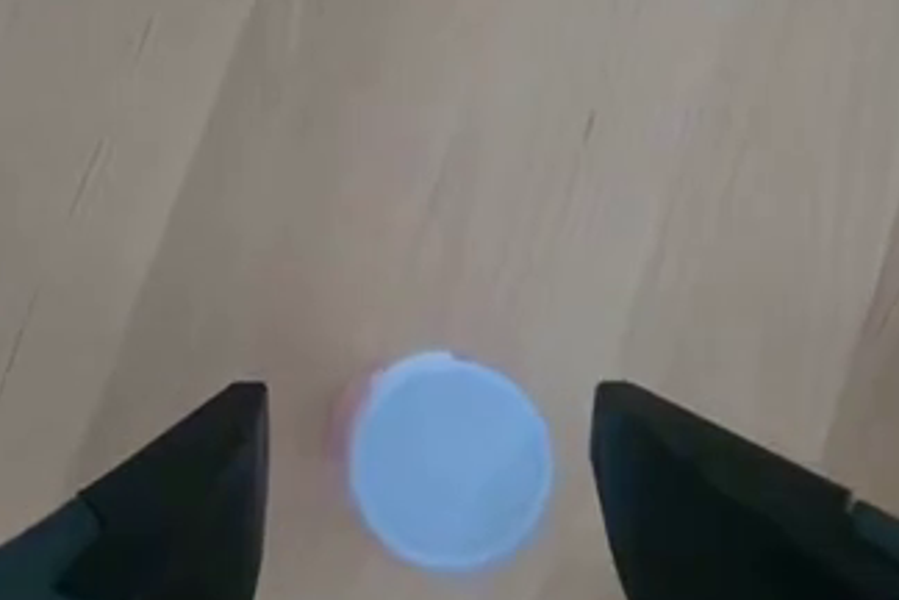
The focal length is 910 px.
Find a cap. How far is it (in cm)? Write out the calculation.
Pixel: (450, 462)
Edges: (347, 428), (548, 501)
Size in the image = √((548 − 347)² + (501 − 428)²) = 214 px
Physical size ≈ 2.8 cm
Depth = focal length × physical size / size in the image = 910 × 2.8 / 214 = 11.9 cm
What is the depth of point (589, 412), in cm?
18.3
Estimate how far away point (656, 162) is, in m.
0.189
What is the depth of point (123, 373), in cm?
17.4
